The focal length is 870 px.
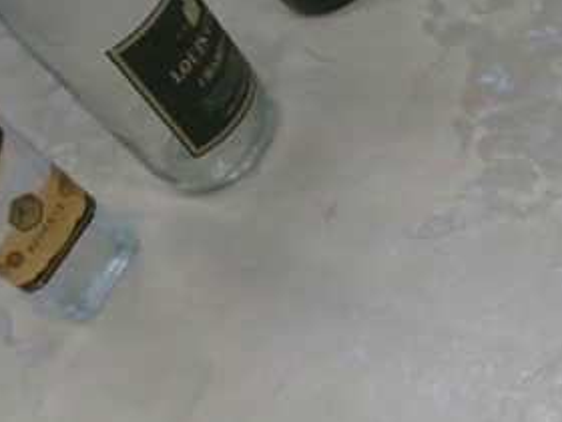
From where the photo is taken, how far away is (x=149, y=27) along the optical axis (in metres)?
0.424

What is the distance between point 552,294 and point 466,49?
6.35 inches

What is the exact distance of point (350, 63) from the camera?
1.679 ft

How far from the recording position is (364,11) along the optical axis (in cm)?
53.2

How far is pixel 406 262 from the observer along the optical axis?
416 mm

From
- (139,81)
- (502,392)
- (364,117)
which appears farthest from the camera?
(364,117)

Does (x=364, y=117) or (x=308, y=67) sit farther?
(x=308, y=67)

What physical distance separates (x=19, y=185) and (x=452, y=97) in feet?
0.729

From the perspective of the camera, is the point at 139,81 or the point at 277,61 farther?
the point at 277,61

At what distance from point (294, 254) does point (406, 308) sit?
0.077 m

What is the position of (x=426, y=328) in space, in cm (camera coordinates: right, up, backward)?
(6.7, -5.3, -39.0)

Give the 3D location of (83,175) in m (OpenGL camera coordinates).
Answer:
(-0.123, 0.020, -0.574)

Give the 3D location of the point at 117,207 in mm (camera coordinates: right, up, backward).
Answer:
(-97, 0, -541)

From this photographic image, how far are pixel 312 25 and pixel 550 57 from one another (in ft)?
0.525

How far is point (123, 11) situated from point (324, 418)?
8.07 inches

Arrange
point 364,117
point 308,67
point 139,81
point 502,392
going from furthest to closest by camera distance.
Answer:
point 308,67 > point 364,117 > point 139,81 > point 502,392

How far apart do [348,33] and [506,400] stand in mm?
259

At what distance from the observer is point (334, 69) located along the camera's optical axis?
517mm

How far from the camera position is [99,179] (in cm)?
56.5

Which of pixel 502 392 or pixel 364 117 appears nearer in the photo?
pixel 502 392

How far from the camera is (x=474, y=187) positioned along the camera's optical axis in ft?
1.382

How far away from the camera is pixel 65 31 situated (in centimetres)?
41.5

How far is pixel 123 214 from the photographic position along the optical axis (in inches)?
21.09
